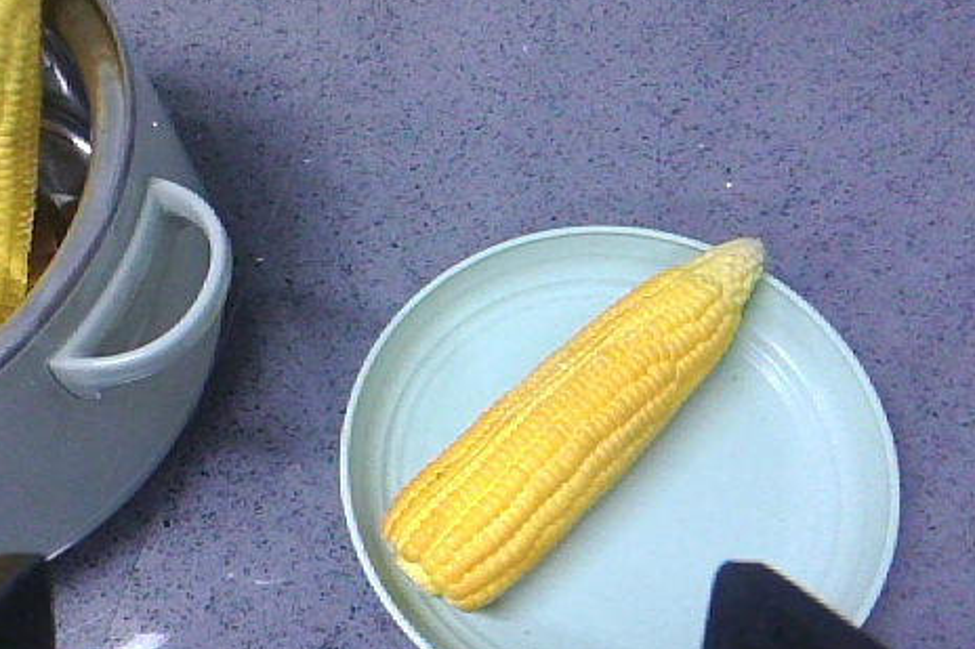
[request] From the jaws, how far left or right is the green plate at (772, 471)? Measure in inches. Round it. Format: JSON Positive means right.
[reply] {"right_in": 6}
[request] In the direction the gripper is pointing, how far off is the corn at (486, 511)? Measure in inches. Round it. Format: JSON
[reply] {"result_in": 8}
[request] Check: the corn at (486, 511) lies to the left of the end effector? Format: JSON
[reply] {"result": false}
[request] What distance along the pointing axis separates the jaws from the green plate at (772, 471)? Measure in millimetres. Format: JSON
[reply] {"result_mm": 246}
